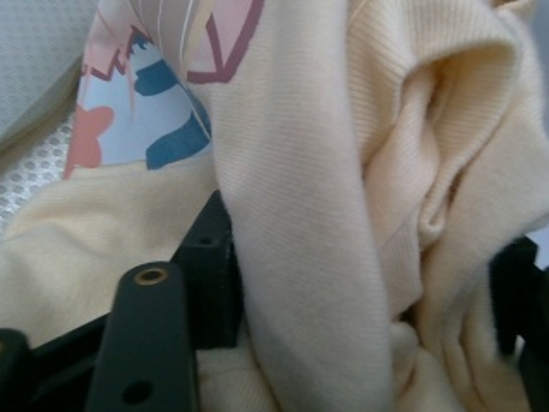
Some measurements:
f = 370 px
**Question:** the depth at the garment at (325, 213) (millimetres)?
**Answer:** Approximately 62 mm.

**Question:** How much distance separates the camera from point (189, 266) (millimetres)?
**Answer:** Approximately 76 mm.

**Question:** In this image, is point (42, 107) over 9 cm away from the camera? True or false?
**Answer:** True.

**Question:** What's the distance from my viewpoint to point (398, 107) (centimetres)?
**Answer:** Approximately 6.4 cm.

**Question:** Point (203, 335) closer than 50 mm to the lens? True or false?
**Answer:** False.

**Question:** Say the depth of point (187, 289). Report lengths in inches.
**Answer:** Approximately 3.0 in.

